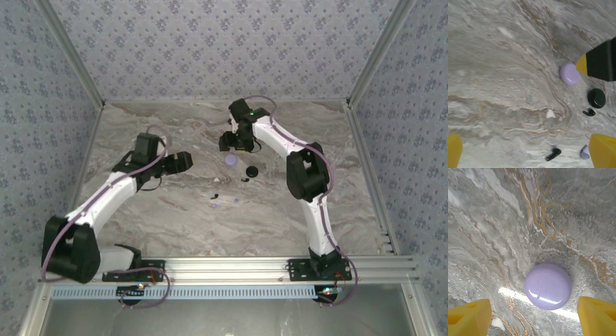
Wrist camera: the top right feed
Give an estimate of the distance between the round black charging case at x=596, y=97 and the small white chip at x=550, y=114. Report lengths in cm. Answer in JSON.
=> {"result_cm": 13.2}
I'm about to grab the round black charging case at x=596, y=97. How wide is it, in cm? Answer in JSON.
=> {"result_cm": 4.5}
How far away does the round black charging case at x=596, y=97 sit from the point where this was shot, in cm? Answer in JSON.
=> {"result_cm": 33.5}
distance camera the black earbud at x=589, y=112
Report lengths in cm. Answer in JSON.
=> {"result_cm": 33.6}
